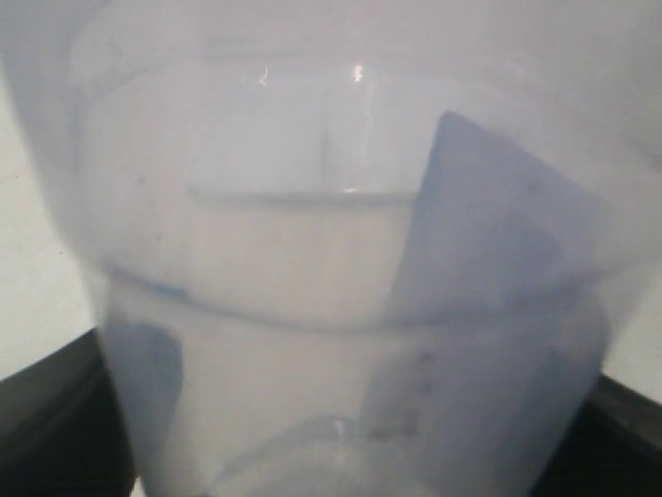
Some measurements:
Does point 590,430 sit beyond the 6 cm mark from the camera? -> Yep
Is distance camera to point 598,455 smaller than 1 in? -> Nope
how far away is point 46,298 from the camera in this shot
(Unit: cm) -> Approx. 22.1 cm
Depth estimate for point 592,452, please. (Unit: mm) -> Approx. 77 mm
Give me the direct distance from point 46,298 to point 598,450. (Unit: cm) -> Approx. 21.8 cm
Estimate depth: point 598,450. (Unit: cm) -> Approx. 7.5 cm
